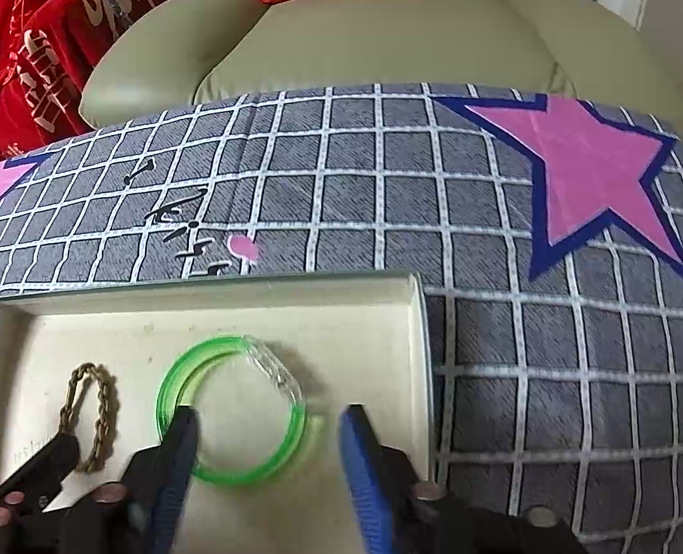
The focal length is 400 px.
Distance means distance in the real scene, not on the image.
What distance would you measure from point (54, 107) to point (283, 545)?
934 mm

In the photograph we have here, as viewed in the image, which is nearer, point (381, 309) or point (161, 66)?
point (381, 309)

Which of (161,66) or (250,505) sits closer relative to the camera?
(250,505)

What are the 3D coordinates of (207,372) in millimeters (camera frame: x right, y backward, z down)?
(-71, -199, 51)

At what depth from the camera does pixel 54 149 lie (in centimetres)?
33.5

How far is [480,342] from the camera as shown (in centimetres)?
19.7

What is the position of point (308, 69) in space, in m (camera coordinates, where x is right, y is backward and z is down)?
(-0.033, -0.487, -0.282)

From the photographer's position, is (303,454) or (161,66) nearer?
(303,454)

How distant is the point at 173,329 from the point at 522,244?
0.21 meters

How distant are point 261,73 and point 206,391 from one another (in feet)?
1.51

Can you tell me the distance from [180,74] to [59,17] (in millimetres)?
343

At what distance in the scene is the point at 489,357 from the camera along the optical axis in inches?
7.58

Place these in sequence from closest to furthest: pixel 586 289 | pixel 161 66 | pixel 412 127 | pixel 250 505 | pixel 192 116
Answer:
pixel 250 505
pixel 586 289
pixel 412 127
pixel 192 116
pixel 161 66

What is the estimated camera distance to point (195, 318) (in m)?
0.21

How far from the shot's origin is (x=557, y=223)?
22.8cm

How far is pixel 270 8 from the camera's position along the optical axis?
0.65 meters

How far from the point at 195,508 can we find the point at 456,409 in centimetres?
14.0

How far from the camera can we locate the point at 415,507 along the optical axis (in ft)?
0.25

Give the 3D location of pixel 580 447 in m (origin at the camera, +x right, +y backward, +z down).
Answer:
(0.129, -0.166, 0.081)

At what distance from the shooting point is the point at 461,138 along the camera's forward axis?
26.5cm

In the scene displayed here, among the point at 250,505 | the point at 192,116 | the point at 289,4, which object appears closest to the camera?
the point at 250,505

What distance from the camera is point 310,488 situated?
0.17 meters

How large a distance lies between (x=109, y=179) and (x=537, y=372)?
34.2 cm
